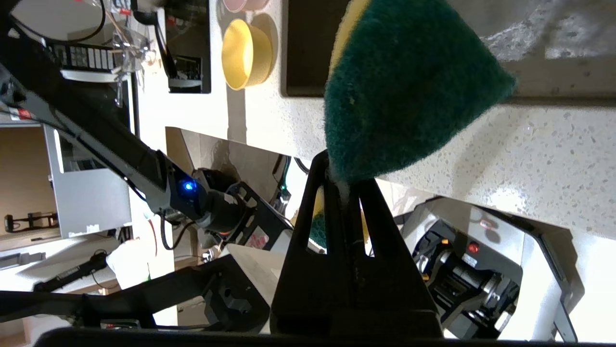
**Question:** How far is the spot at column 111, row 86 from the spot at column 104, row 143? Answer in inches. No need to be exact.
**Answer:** The distance separating the spot at column 111, row 86 and the spot at column 104, row 143 is roughly 36 in.

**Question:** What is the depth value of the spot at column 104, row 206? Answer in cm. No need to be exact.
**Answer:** The spot at column 104, row 206 appears at a camera distance of 163 cm.

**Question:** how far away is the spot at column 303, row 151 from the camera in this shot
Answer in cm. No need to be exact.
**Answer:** The spot at column 303, row 151 is at a depth of 52 cm.

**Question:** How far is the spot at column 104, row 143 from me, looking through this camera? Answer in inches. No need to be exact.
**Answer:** The depth of the spot at column 104, row 143 is 18 in.

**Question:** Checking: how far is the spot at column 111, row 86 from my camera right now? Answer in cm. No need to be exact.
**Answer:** From where the picture was taken, the spot at column 111, row 86 is about 120 cm away.

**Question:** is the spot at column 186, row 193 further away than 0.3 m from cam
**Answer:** yep

